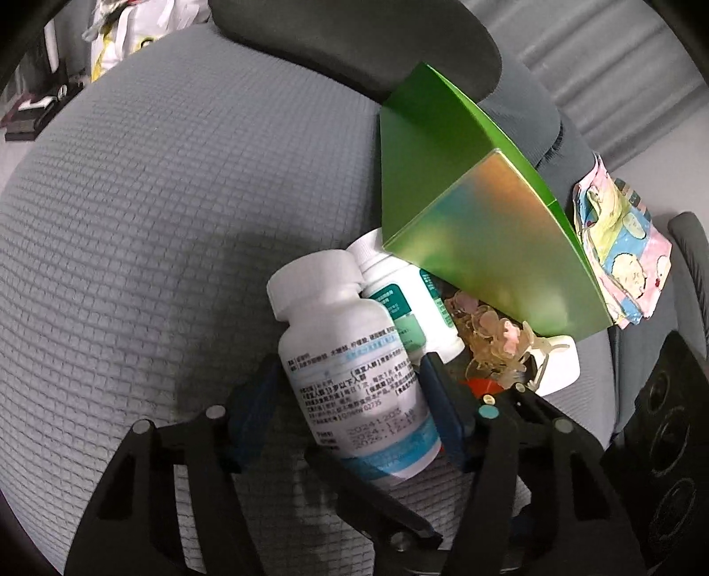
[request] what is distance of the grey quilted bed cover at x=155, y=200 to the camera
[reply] The camera is 0.118 m from the grey quilted bed cover at x=155, y=200.
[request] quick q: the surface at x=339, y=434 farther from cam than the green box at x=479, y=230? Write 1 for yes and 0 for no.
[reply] 0
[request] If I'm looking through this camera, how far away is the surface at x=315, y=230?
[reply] 0.164 m or so.
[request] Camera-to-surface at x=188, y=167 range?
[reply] About 0.134 m.
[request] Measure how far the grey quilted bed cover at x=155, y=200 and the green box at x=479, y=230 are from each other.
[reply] About 0.176 m, straight-line.
